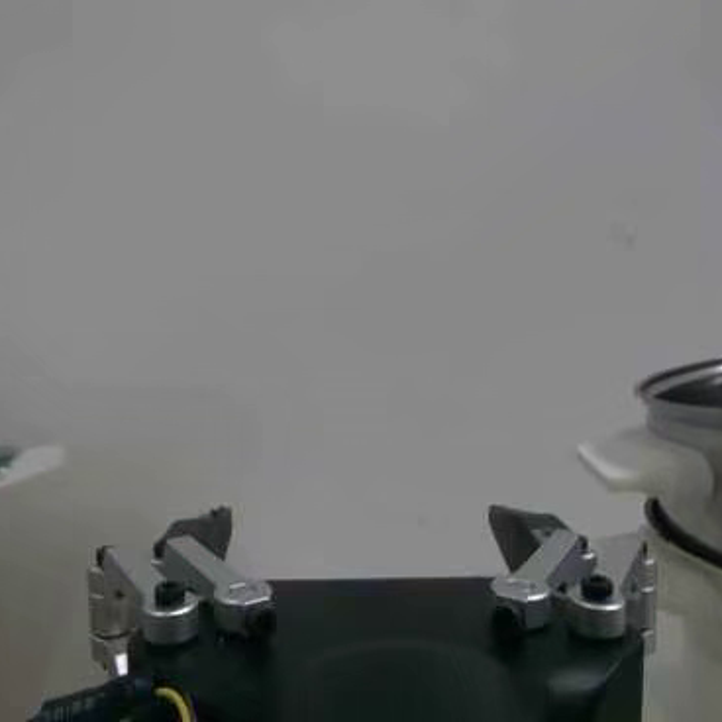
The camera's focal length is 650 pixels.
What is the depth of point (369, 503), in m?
0.69
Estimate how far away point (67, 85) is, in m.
0.72
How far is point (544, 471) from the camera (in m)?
0.66
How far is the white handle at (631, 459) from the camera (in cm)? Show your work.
True span ~ 6.8 cm
Edges: (577, 450), (711, 474)
Apparent span = sqrt((711 - 577)**2 + (474 - 450)**2) = 136 px
Distance = focal length * true span / apparent span = 650 * 6.8 / 136 = 32.5 cm
